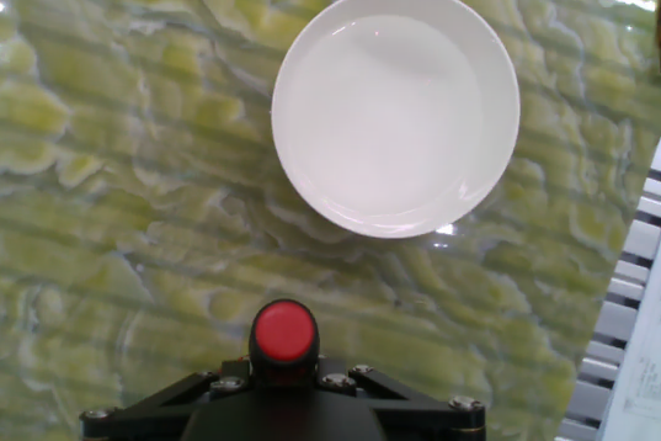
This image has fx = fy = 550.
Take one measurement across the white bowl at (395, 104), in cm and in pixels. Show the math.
True span ≈ 18.2 cm
Edge pixels: (272, 117), (518, 117)
Apparent span = 518 − 272 = 246 px
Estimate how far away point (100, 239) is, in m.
0.472
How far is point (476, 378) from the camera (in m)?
0.515
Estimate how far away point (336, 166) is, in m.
0.457
